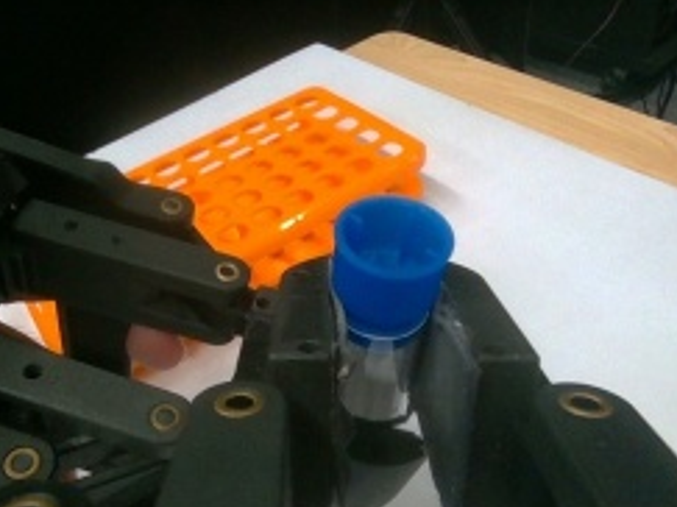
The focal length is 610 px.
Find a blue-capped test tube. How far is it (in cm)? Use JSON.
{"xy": [394, 235], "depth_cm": 7.7}
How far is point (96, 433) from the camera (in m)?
0.11
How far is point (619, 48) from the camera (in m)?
1.45
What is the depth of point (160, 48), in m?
1.07
